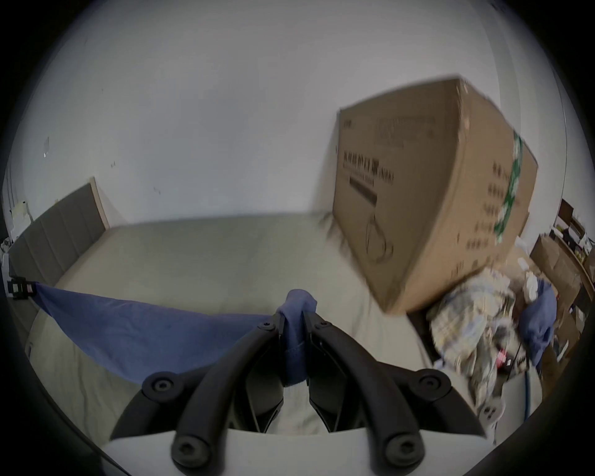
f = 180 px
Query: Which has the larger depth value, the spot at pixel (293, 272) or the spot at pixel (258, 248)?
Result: It would be the spot at pixel (258, 248).
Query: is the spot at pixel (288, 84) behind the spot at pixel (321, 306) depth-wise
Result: yes
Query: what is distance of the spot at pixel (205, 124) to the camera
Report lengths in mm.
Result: About 581 mm from the camera.
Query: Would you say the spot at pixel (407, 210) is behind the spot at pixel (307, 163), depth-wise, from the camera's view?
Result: no
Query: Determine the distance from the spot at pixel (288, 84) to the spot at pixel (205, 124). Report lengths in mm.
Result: Looks like 382 mm.
